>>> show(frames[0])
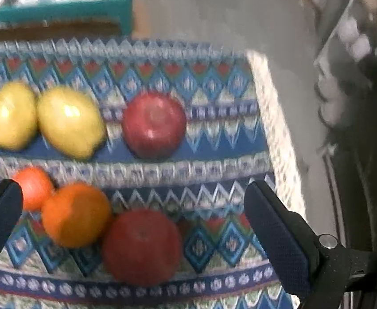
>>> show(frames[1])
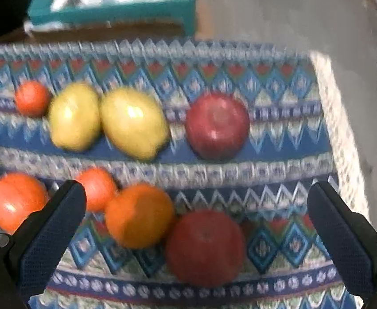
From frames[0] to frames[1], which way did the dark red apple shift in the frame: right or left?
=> right
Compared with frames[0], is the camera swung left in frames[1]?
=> yes
